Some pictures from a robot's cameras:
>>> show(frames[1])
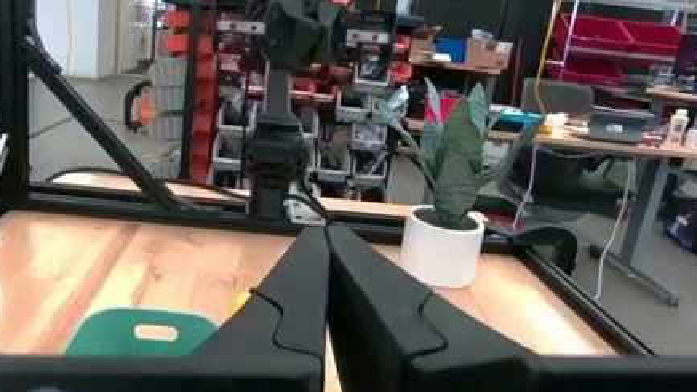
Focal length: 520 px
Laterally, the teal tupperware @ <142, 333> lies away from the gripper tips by one hundred fifteen millimetres left.
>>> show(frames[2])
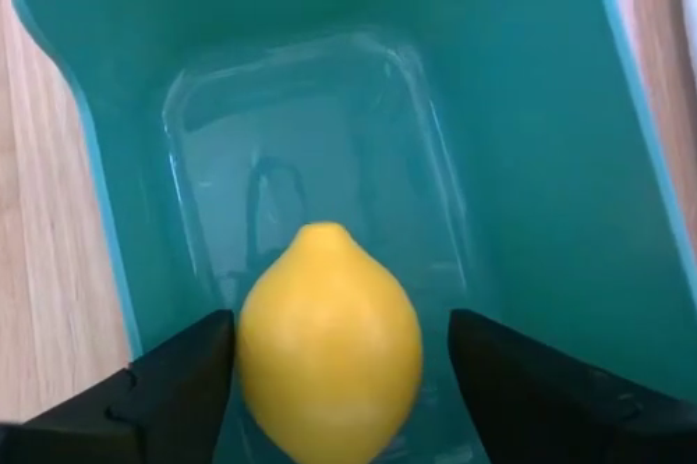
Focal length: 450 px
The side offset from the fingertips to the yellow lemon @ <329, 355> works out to five millimetres left.
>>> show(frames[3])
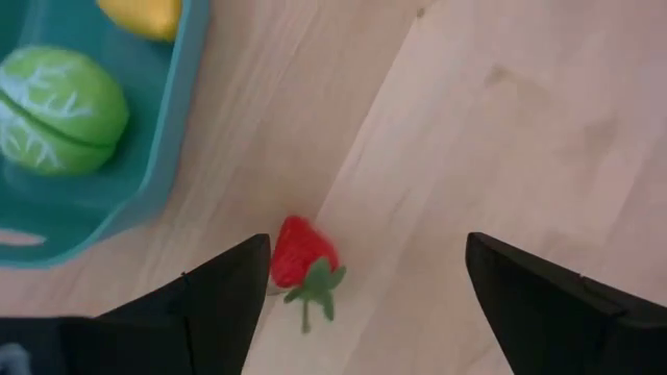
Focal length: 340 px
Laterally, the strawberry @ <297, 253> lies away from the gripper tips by twenty-seven millimetres left.
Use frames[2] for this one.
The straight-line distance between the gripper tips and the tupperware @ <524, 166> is fifty-nine millimetres.
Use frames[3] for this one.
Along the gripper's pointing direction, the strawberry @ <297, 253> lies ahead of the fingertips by thirty-one millimetres.
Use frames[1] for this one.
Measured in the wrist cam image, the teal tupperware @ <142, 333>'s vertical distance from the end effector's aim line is two hundred eighteen millimetres down.
